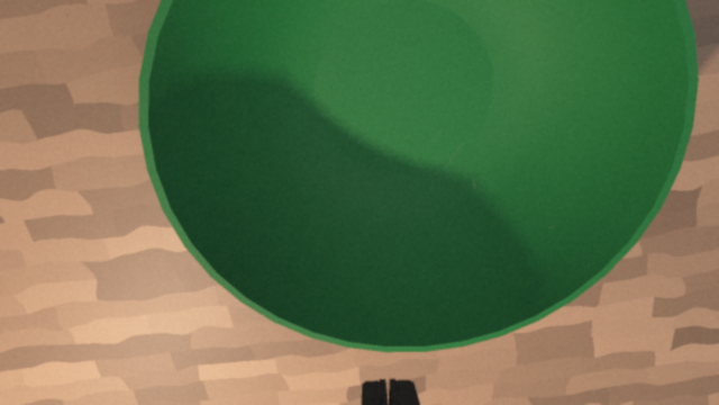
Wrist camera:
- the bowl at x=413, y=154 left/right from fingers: 2 cm right
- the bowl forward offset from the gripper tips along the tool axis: 14 cm
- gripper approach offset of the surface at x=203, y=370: 15 cm
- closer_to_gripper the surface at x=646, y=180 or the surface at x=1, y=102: the surface at x=646, y=180
